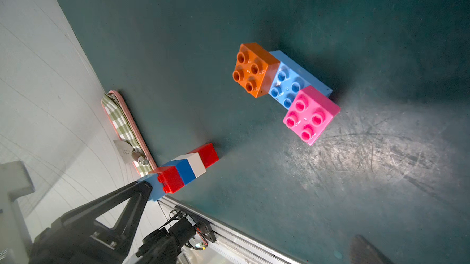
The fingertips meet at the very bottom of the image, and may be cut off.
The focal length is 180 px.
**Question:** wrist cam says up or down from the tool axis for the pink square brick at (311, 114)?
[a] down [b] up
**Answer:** b

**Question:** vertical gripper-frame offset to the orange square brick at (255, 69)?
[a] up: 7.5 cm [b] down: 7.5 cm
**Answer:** a

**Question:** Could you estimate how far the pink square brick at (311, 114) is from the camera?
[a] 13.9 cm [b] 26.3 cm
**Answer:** a

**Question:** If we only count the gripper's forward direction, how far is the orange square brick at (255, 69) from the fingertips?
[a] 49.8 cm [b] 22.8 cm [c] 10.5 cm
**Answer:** c

